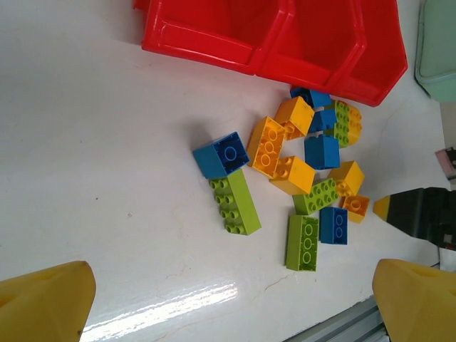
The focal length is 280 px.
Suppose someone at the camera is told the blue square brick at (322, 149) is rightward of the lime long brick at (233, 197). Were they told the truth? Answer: yes
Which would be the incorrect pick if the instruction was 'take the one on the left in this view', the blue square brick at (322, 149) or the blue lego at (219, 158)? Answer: the blue square brick
